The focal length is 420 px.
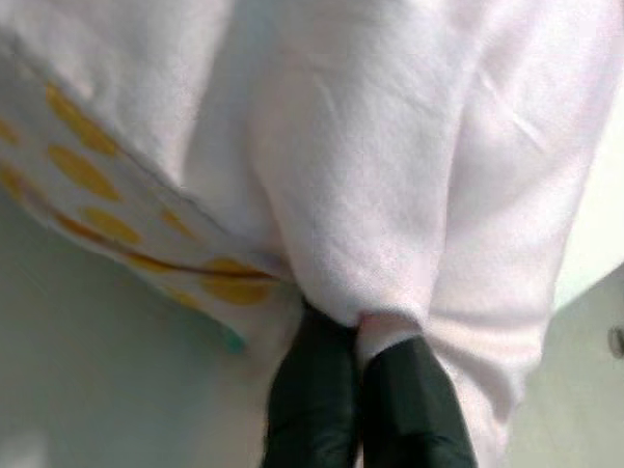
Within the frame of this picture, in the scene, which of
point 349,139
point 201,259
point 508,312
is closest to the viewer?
point 349,139

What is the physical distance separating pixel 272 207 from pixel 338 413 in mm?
35

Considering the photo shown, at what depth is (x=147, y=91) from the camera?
0.224 ft

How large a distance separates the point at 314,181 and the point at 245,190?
15mm

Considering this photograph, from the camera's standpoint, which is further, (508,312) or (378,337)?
(508,312)

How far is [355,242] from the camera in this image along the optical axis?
0.223ft

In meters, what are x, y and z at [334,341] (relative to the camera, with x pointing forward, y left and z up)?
(0.071, -0.004, -0.018)

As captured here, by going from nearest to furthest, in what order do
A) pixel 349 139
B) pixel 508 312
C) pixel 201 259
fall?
pixel 349 139 → pixel 201 259 → pixel 508 312

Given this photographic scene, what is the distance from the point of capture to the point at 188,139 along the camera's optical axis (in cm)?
7.2

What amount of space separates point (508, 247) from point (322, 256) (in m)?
0.070

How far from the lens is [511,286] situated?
119mm

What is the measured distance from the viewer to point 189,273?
0.110 m

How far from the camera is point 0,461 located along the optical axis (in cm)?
13.8

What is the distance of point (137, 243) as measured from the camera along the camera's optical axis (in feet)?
0.355

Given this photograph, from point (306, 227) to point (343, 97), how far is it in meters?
0.021

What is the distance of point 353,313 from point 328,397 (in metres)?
0.014

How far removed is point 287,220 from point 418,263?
24mm

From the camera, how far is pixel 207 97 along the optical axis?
72mm

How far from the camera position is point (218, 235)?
0.082m

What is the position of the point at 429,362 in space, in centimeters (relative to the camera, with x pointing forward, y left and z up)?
(6.9, -1.9, -2.1)

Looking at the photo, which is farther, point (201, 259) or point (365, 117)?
point (201, 259)

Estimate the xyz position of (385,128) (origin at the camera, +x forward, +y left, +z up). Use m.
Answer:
(0.067, -0.011, 0.017)

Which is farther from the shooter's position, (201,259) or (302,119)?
(201,259)
